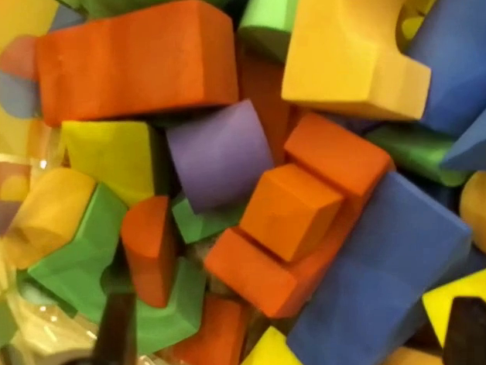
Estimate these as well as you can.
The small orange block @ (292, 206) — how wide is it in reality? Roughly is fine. 0.03m or so.
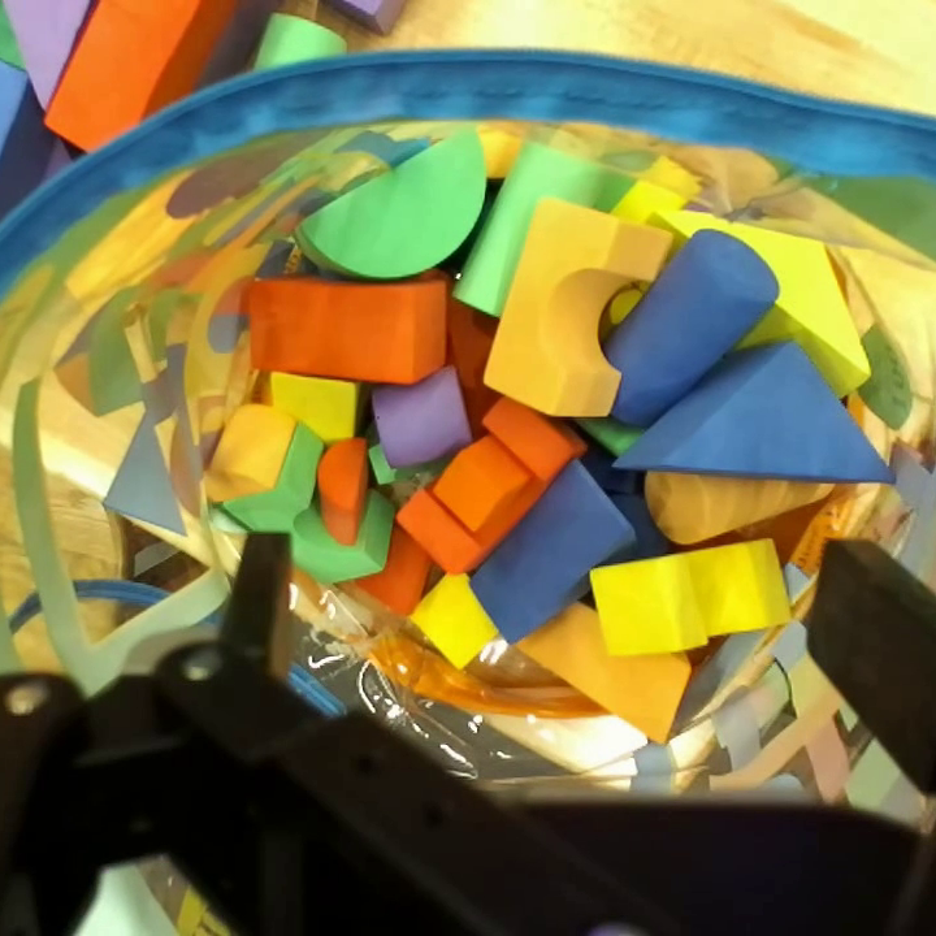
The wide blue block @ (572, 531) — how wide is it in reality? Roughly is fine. 0.04m or so.
